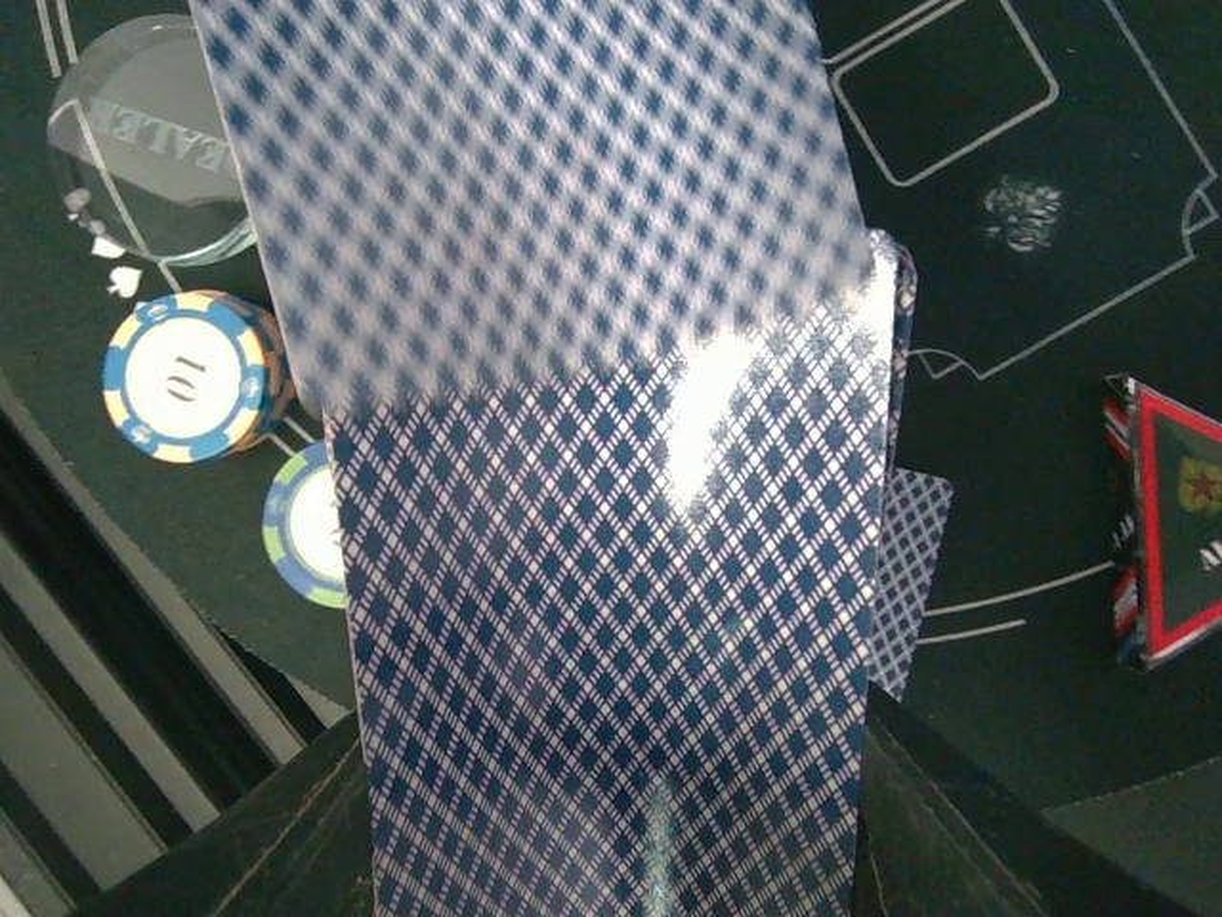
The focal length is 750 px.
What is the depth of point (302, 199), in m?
0.07
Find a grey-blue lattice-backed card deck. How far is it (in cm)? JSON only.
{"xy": [510, 191], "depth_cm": 6.7}
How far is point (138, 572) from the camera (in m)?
0.21
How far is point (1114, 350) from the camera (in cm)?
17.9
